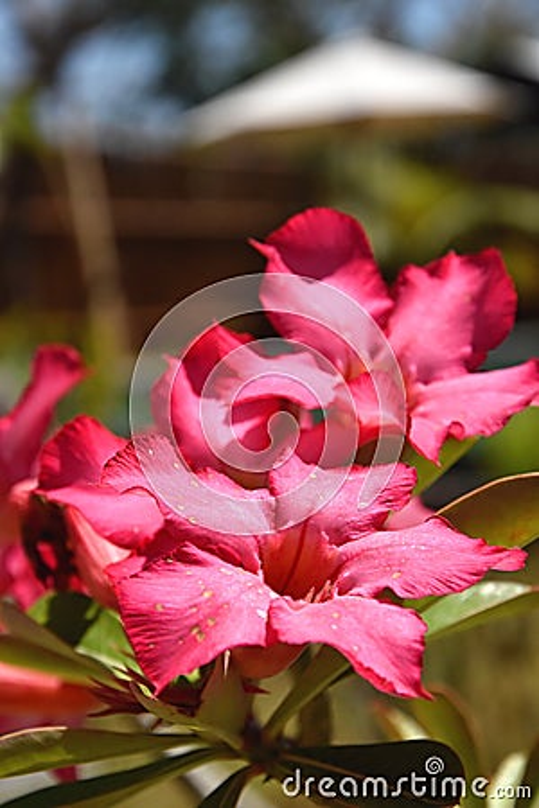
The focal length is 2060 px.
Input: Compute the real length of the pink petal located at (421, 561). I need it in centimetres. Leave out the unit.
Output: 3.2
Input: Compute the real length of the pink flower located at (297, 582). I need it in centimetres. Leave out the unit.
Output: 7.0
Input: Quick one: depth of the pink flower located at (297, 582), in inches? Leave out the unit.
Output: 14.8
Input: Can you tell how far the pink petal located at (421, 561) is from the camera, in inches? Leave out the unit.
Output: 14.1
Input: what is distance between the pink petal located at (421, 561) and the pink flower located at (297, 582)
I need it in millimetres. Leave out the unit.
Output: 28
